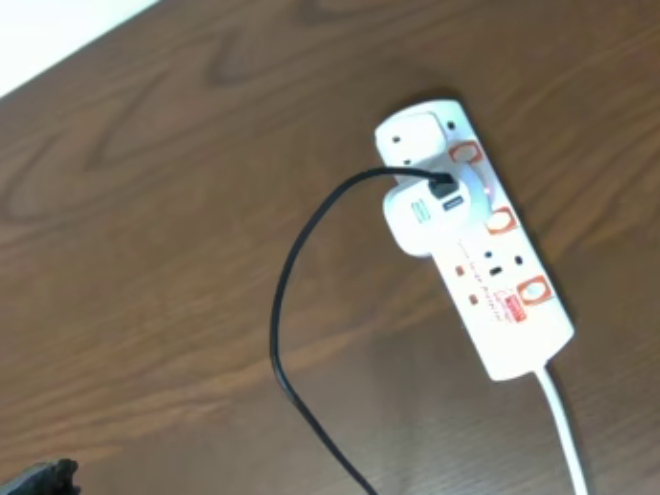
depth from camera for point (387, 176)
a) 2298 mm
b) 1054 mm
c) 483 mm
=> c)
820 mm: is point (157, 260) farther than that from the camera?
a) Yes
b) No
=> b)
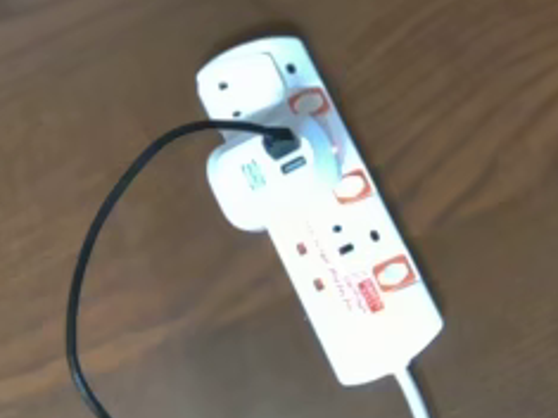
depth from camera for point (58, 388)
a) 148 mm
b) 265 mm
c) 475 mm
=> c)
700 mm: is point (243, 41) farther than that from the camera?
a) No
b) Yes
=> a)
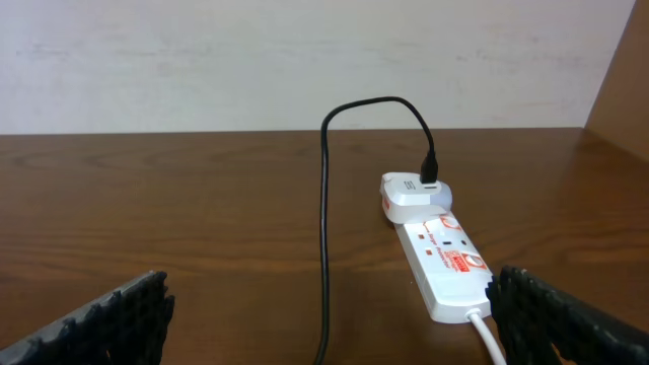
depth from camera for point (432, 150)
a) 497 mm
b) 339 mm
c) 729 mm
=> b)
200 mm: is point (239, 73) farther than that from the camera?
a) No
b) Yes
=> b)
